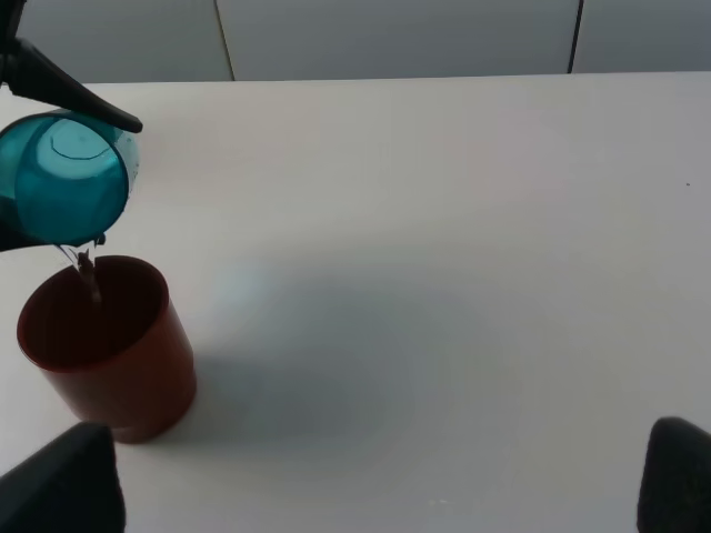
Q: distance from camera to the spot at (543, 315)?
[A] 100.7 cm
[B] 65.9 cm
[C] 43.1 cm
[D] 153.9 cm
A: C
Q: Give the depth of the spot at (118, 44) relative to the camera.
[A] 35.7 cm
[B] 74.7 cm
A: B
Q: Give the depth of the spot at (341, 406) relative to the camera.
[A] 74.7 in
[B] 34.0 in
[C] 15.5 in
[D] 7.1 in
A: C
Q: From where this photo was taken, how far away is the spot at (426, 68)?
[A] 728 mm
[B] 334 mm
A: A
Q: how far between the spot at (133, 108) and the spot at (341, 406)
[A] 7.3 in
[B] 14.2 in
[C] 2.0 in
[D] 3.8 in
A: B
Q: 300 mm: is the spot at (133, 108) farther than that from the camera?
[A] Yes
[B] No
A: A
